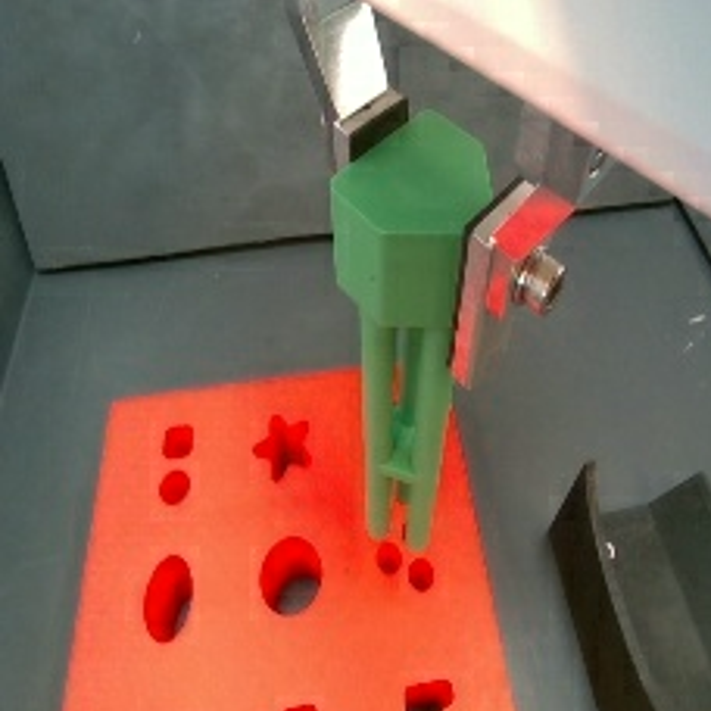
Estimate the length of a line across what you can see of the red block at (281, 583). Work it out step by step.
Actual span ≈ 23.0 cm
Edge pixels: (85, 583), (488, 583)
Span in the image = 488 − 85 = 403 px
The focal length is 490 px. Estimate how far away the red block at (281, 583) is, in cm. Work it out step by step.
Depth = focal length × actual span / span in the image = 490 × 23.0 / 403 = 28.0 cm
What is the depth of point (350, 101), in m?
0.12
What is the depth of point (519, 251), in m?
0.10
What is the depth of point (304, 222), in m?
0.46
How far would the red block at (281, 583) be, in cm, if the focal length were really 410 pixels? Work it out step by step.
Depth = focal length × actual span / span in the image = 410 × 23.0 / 403 = 23.4 cm
